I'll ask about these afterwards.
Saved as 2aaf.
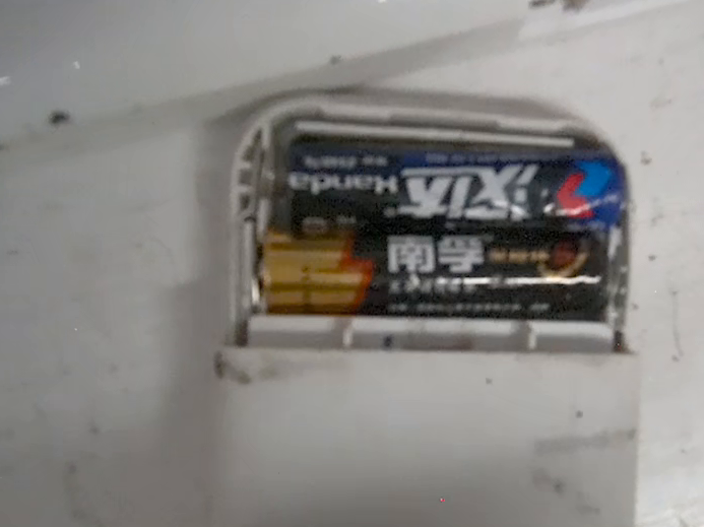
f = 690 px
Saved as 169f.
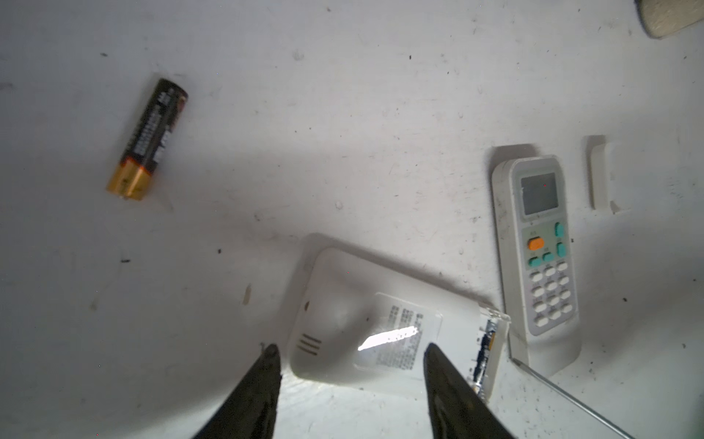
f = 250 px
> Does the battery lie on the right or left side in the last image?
Left.
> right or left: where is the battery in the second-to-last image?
Right.
